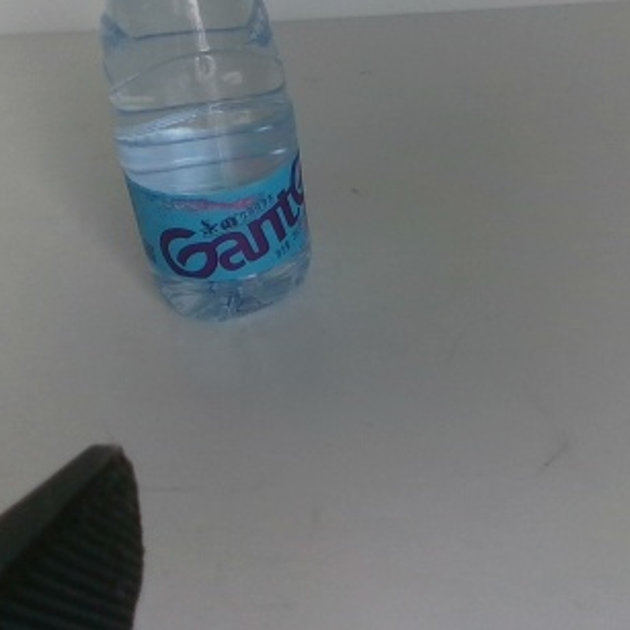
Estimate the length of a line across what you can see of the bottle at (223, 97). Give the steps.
Physical size ≈ 6.1 cm
Edge pixels: (113, 113), (286, 88)
Size in pixels = √((286 - 113)² + (113 - 88)²) = 175 px
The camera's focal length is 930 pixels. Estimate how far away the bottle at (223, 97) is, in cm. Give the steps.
Distance = focal length × physical size / size in pixels = 930 × 6.1 / 175 = 32.4 cm
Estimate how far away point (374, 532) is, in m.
0.28
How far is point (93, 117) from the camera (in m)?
0.53
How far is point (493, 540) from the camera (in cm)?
27.0
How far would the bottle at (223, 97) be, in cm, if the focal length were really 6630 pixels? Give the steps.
Distance = focal length × physical size / size in pixels = 6630 × 6.1 / 175 = 231.1 cm
